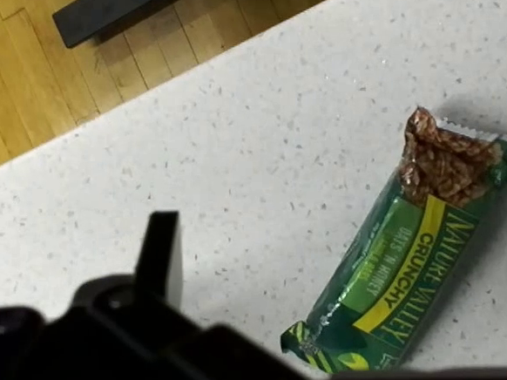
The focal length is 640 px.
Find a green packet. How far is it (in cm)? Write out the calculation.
Pixel: (372, 308)
Edge pixels: (361, 224), (450, 277)
Size in pixels = √((450 − 361)² + (277 − 224)²) = 104 px
Actual size ≈ 4.4 cm
Distance = focal length × actual size / size in pixels = 640 × 4.4 / 104 = 27.1 cm
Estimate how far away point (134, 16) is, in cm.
131.9
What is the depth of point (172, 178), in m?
0.327
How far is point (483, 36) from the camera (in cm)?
28.4
